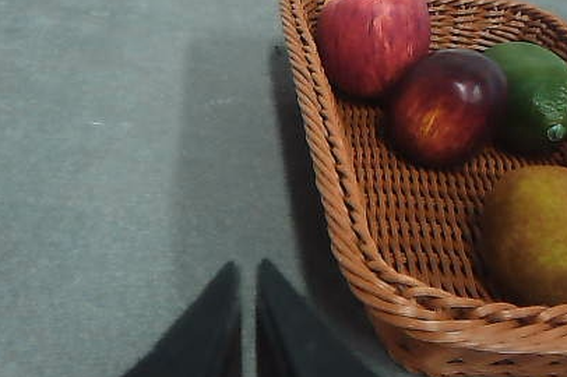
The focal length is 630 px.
> Excluding the object nearer the left edge of the view, which one remains, the green fruit located at [535, 94] or the dark purple fruit located at [447, 106]?
a: the green fruit
b: the dark purple fruit
a
> If the image is rotated 180 degrees, which side of the dark purple fruit located at [447, 106] does the yellow-brown fruit end up on: right or left?
a: left
b: right
a
> If I flick the red apple sideways toward whichever left-or-right border of the image is farthest, does it go left or right?
a: left
b: right
a
> Would a left-to-right scan of this photo reach the red apple before the green fruit located at [535, 94]?
a: yes
b: no
a
